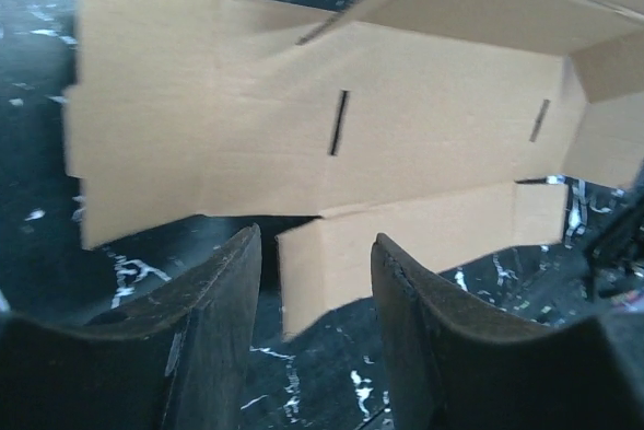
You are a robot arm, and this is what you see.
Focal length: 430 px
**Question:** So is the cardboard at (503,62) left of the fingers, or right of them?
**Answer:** right

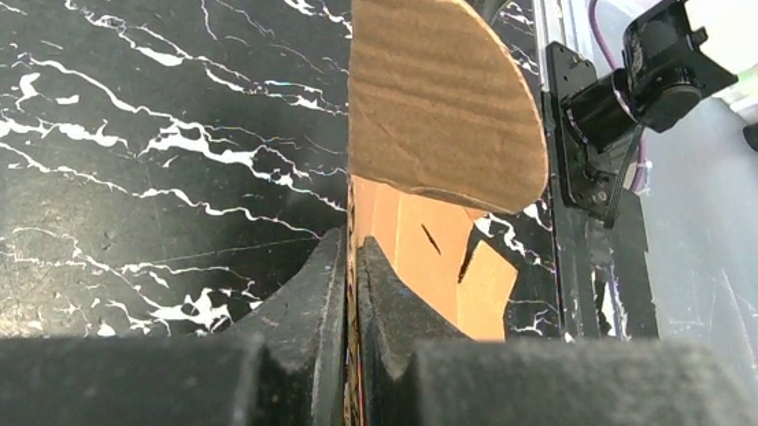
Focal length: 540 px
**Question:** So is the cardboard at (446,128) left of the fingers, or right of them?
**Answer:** right

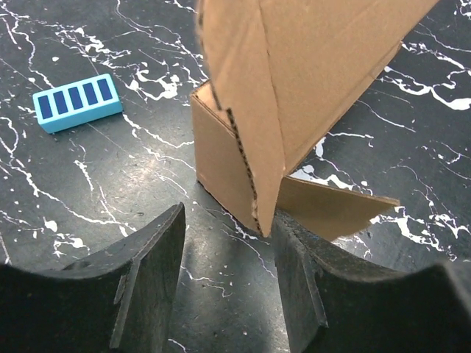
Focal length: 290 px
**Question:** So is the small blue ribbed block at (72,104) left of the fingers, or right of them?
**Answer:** left

